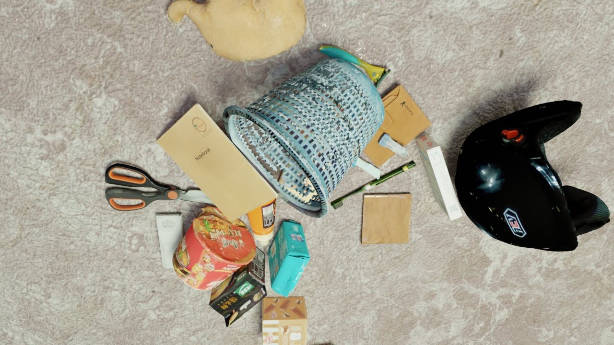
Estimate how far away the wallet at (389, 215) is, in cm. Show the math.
Edges: (386, 193), (386, 243)
Actual span ~ 10.3 cm
Span in the image = 243 - 193 = 50 px
Focal length ~ 440 px
Depth = focal length * actual span / span in the image = 440 * 10.3 / 50 = 90.6 cm
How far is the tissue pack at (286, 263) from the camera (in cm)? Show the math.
Edges: (302, 226), (272, 289)
Actual span ~ 13.6 cm
Span in the image = sqrt((302 - 272)**2 + (289 - 226)**2) = 70 px
Depth = focal length * actual span / span in the image = 440 * 13.6 / 70 = 85.5 cm
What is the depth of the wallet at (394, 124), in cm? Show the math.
Edges: (363, 152), (418, 107)
Actual span ~ 13.3 cm
Span in the image = sqrt((418 - 363)**2 + (152 - 107)**2) = 71 px
Depth = focal length * actual span / span in the image = 440 * 13.3 / 71 = 82.4 cm
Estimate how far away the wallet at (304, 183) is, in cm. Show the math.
Edges: (285, 158), (322, 201)
Actual span ~ 11.0 cm
Span in the image = sqrt((322 - 285)**2 + (201 - 158)**2) = 57 px
Depth = focal length * actual span / span in the image = 440 * 11.0 / 57 = 84.9 cm
